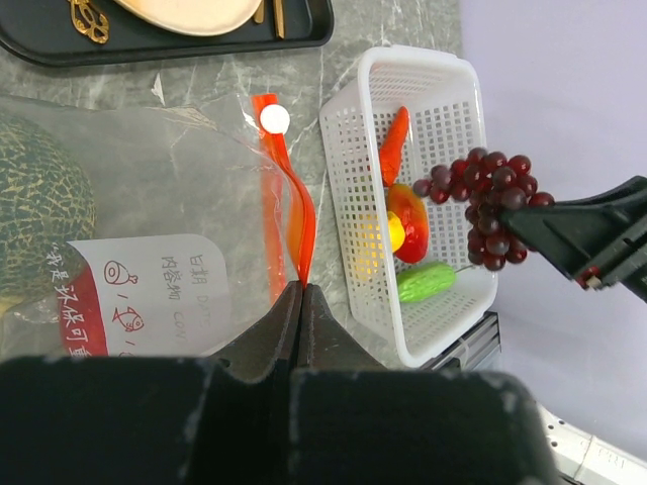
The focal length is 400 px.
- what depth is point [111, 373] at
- 33 mm
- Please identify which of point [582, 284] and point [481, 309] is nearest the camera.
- Point [582, 284]
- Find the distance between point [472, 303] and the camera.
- 564 mm
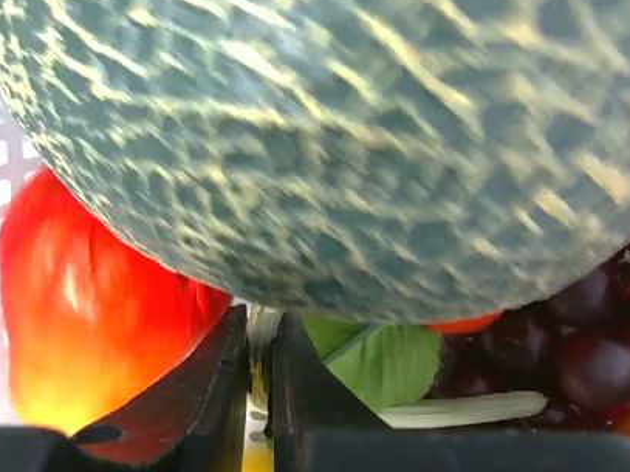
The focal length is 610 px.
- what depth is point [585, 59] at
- 63 mm
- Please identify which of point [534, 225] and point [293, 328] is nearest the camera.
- Point [534, 225]
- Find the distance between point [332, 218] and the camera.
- 74 mm
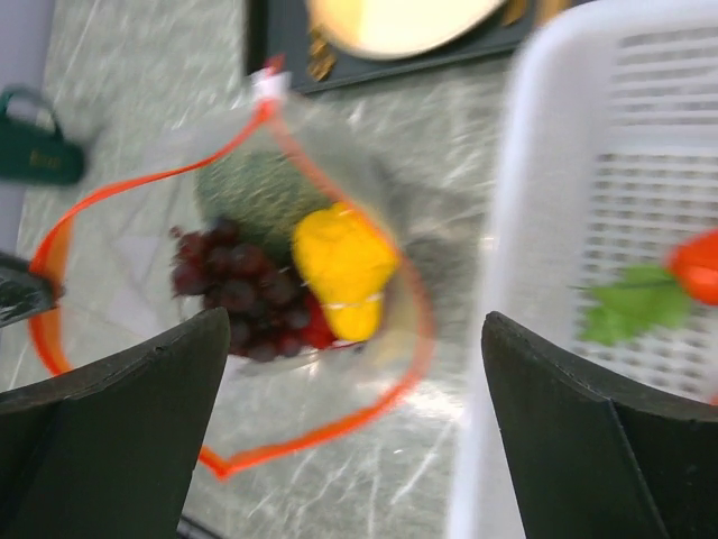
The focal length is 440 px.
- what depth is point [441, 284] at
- 347 mm
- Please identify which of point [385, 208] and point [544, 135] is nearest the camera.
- Point [544, 135]
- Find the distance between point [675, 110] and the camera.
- 258 mm
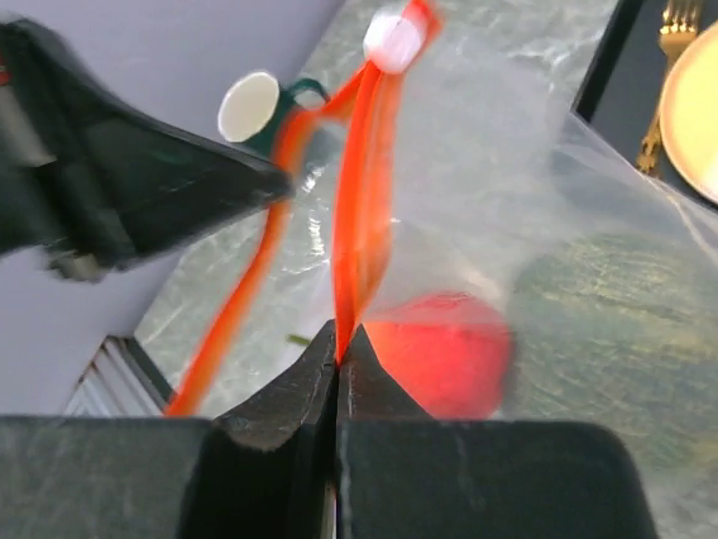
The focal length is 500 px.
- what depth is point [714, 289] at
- 371 mm
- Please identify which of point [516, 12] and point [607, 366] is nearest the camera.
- Point [607, 366]
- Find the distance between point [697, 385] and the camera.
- 357 mm
